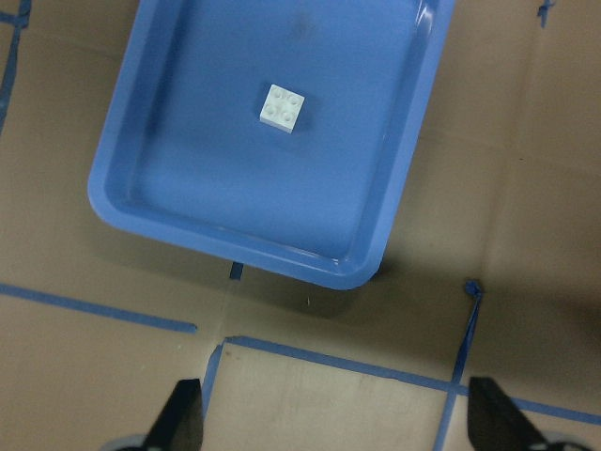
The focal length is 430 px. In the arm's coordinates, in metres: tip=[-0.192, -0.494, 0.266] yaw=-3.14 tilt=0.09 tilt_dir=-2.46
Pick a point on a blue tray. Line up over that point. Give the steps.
Blue tray: pixel (191, 174)
Where the gripper would land: (299, 278)
Offset right in the picture ≈ -0.100 m
Offset up in the picture ≈ 0.096 m
Picture right, in the arm's axes = (cos(yaw), sin(yaw)) = (cos(-3.14), sin(-3.14)) = (-1.000, -0.002)
Picture up, in the arm's axes = (-sin(yaw), cos(yaw)) = (0.002, -1.000)
Move = offset right * picture right + offset up * picture up = -0.100 * (-1.000, -0.002) + 0.096 * (0.002, -1.000) = (0.100, -0.096) m
Goal = tip + move = (-0.192, -0.494) + (0.100, -0.096) = (-0.092, -0.590) m
Length of the move = sqrt(0.100^2 + (-0.096)^2) = 0.139 m
Lined up already (within 0.02 m)? 0.139 >= 0.02, so no
